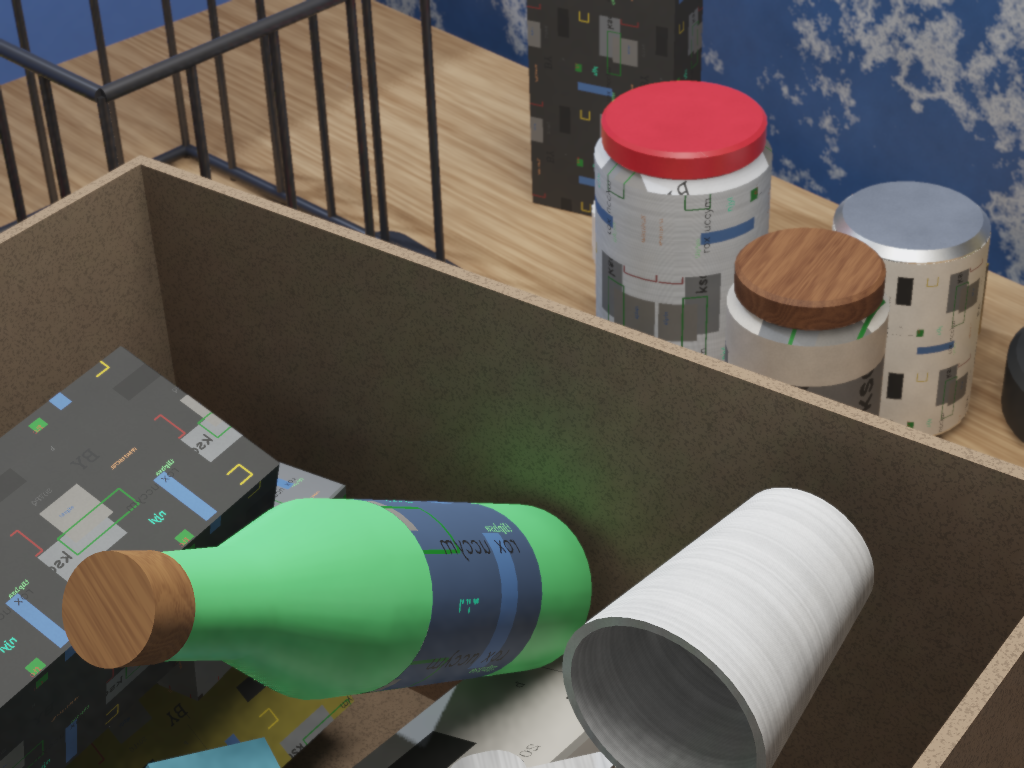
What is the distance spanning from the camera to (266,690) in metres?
0.751

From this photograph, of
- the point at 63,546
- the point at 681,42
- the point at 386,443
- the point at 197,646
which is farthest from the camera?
the point at 681,42

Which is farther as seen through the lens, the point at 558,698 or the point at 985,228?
the point at 985,228

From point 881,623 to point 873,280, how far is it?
0.232m

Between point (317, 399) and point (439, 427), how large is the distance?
2.44 inches

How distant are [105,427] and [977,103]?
61.7 centimetres

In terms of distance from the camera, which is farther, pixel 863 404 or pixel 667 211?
pixel 667 211

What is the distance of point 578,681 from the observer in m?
0.561

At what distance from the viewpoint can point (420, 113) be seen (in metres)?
1.263

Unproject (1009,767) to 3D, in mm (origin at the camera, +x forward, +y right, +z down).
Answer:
(537, 139, 107)

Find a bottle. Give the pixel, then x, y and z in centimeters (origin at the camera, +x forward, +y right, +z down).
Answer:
[343,597], at (54.9, -4.8, 6.1)

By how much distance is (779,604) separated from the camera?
54.2 centimetres

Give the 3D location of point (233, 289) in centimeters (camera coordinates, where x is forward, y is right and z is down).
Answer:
(75.2, -10.9, -3.7)

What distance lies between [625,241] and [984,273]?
17.4cm

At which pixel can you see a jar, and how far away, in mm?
(678, 207), 927 mm

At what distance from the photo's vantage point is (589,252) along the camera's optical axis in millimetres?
1110

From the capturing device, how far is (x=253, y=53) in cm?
134.7

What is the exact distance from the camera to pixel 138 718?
717 mm

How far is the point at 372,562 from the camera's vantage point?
0.559 meters
